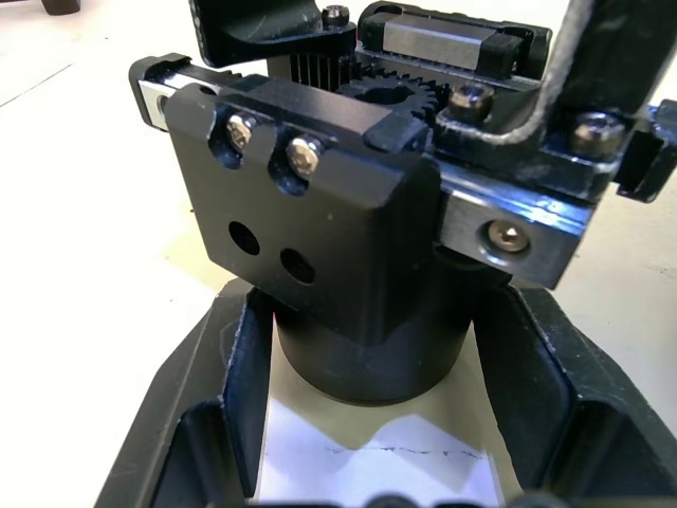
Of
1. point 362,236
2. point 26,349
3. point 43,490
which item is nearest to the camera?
point 362,236

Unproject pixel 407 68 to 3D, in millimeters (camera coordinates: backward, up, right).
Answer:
(-73, 32, 13)

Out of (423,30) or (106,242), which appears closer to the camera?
(423,30)

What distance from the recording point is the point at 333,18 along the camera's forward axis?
0.244 feet

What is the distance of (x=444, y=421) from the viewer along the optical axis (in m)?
0.09

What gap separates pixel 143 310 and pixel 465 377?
0.279ft

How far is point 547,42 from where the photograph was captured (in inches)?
2.78

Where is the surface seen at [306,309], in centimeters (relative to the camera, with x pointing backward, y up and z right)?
(-6.5, -0.9, -0.5)

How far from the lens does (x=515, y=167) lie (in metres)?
0.05

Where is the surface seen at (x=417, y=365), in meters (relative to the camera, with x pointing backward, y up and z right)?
(-0.081, -0.022, 0.016)

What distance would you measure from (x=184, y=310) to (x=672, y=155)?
10.8 cm

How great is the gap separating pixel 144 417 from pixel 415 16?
0.08m

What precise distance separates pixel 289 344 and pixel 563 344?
5.0cm

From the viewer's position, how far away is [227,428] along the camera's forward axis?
60mm

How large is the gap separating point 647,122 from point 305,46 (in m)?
0.06

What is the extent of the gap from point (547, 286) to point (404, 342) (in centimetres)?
2.8

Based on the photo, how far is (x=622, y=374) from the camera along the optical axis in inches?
2.38

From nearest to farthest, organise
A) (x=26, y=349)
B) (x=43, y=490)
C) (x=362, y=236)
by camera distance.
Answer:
1. (x=362, y=236)
2. (x=43, y=490)
3. (x=26, y=349)

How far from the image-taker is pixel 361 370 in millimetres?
80

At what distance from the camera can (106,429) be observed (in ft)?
0.30

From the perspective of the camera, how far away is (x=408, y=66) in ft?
0.24

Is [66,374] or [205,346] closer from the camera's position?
[205,346]
